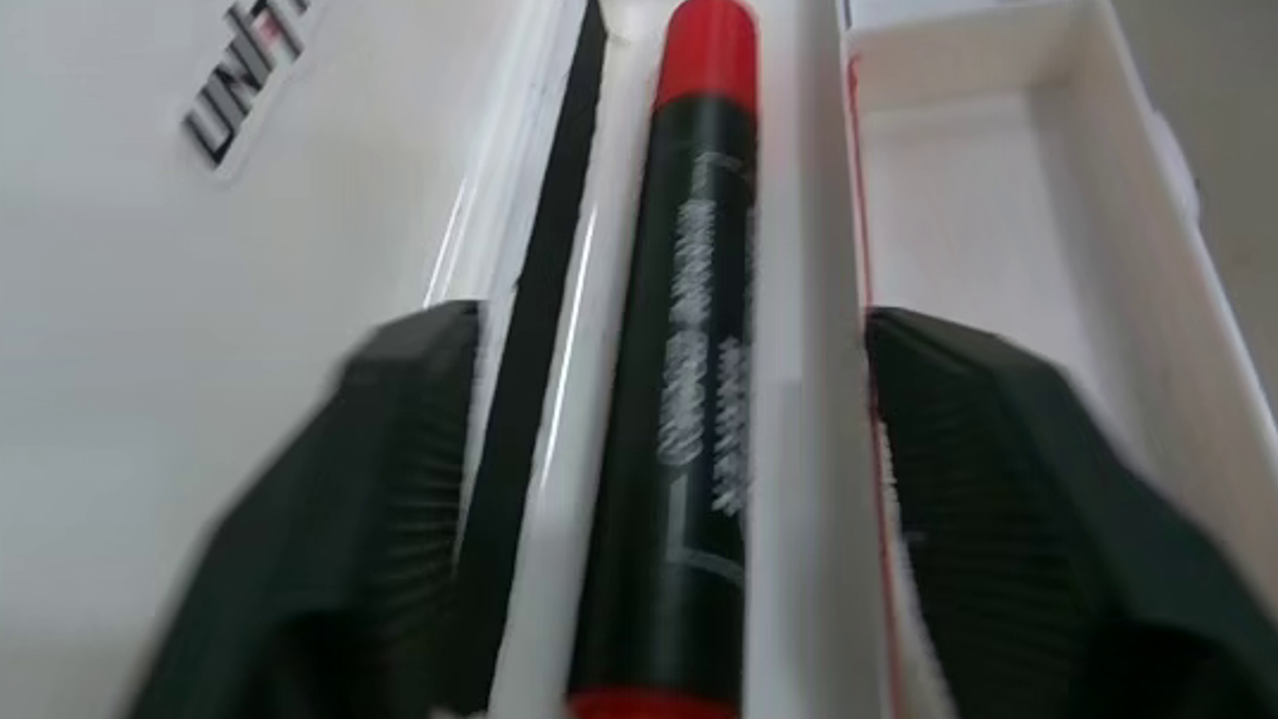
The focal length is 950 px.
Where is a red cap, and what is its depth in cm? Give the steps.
Pixel: (710, 41)
Edge pixels: (664, 49), (756, 56)
Size in pixels = √((756 - 664)² + (56 - 49)²) = 92 px
Actual size ≈ 1.7 cm
Distance from the camera = focal length × actual size / size in pixels = 950 × 1.7 / 92 = 17.6 cm
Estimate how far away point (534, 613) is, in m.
0.12
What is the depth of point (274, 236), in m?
0.11
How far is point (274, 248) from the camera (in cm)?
10.9
